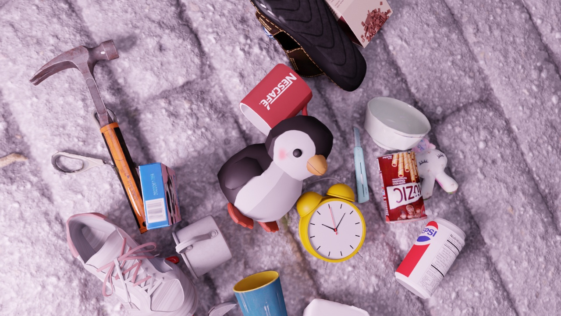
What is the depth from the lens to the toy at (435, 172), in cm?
75.3
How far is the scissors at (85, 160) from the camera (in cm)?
66.5
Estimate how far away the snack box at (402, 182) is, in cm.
72.0
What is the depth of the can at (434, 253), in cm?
71.6
